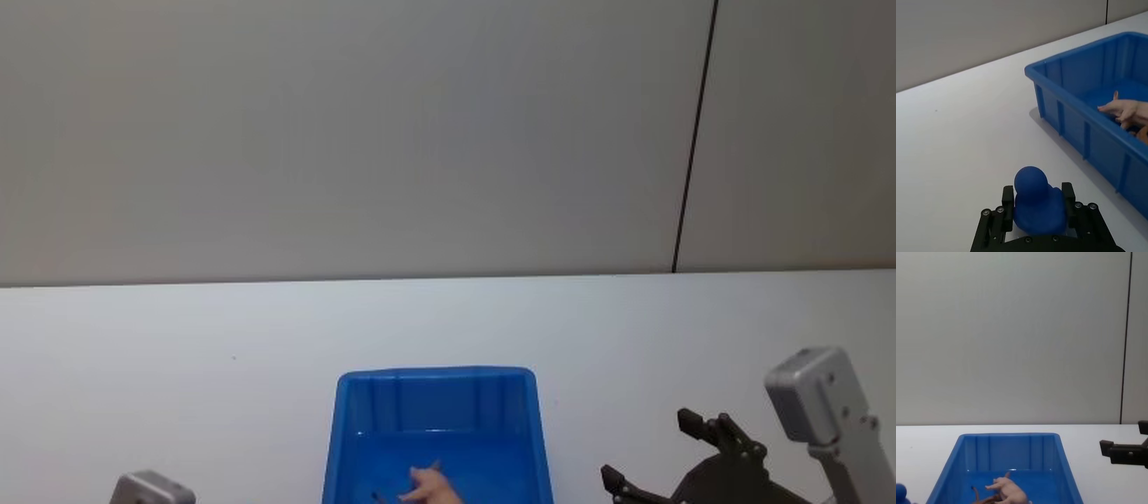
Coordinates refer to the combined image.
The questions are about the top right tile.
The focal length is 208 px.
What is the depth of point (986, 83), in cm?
38.1
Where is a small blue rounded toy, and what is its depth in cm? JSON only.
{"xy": [1036, 201], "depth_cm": 15.4}
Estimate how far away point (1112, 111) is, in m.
0.24
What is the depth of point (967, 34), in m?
0.44
